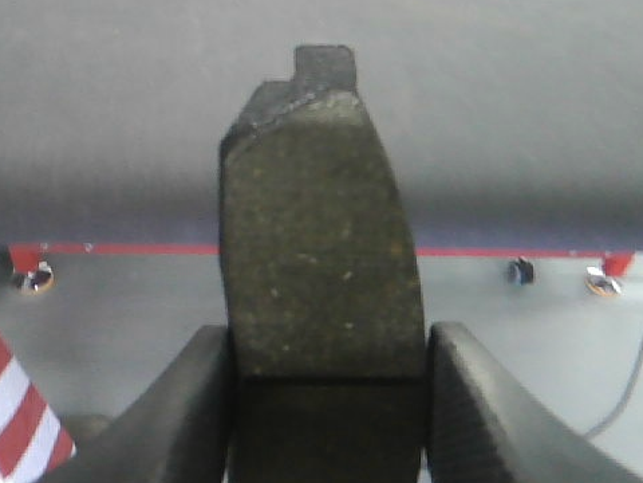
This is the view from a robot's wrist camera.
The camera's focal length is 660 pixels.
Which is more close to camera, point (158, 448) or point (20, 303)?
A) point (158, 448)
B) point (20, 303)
A

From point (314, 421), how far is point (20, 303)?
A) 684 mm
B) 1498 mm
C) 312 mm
B

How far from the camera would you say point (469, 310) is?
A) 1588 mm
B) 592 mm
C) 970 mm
A

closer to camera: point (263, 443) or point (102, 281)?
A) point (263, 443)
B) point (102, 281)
A

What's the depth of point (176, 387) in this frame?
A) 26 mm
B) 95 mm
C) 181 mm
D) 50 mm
B

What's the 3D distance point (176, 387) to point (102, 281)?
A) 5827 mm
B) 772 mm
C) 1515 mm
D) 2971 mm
C

